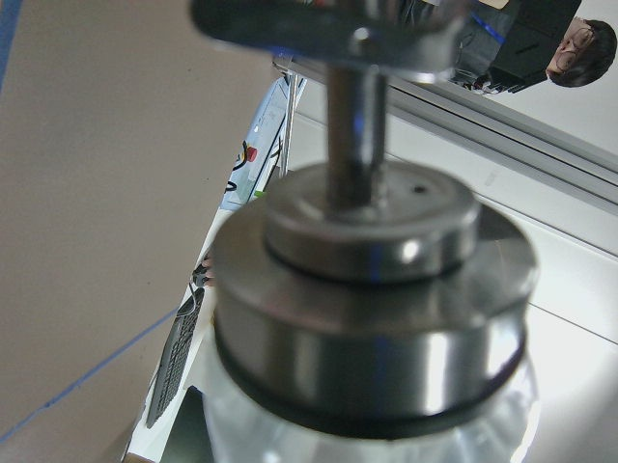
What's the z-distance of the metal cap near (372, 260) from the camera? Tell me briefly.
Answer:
I'd say 15.6 cm.
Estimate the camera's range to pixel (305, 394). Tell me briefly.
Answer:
15.5 cm or so.
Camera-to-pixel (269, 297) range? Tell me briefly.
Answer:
About 15.5 cm.
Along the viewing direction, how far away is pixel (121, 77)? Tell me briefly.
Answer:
Maybe 29.8 cm.
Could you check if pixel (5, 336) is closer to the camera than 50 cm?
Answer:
Yes.
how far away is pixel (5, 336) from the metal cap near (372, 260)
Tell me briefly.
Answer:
roughly 28.0 cm
